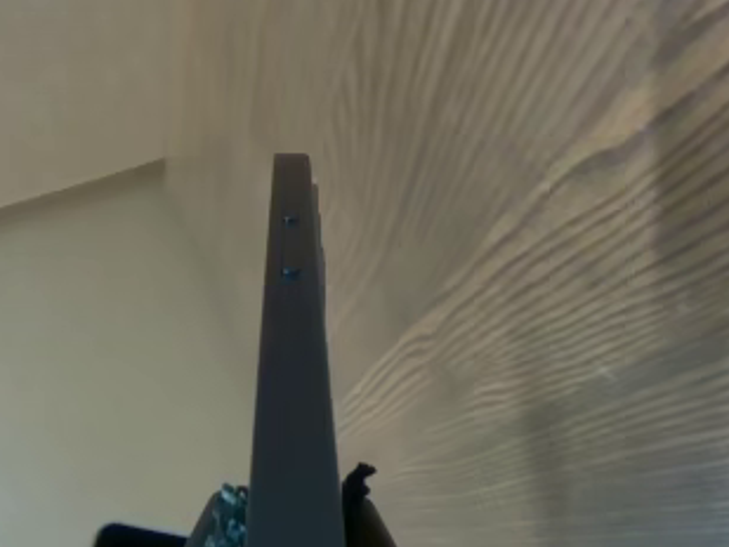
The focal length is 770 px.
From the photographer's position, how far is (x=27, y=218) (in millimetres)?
938

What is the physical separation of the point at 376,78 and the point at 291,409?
0.31 m

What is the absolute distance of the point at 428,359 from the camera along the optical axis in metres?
0.44

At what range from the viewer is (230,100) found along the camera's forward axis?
1.955ft

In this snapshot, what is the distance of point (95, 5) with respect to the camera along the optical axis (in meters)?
0.63

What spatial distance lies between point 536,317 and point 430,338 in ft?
0.35

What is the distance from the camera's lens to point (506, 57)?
27.7cm

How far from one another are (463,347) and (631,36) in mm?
201

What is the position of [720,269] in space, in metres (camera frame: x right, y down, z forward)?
(0.103, -0.001, 0.228)

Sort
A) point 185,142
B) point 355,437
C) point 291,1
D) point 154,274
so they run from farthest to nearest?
point 154,274
point 185,142
point 355,437
point 291,1

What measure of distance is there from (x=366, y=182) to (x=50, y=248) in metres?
0.64

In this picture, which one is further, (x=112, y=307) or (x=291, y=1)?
(x=112, y=307)

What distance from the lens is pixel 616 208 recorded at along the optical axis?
0.26 metres

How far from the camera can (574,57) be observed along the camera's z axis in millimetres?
248

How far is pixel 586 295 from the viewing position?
0.946ft

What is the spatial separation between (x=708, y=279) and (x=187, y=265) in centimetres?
80.5

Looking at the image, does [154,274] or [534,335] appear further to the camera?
[154,274]

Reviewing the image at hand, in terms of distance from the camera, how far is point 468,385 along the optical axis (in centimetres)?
40.3

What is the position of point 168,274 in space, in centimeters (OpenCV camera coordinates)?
(-24.9, 0.1, 95.8)

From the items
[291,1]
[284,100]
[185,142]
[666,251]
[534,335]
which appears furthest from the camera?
[185,142]

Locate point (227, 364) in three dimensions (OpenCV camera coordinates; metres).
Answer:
(-0.168, 0.111, 0.931)

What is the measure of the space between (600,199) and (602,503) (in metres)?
0.14
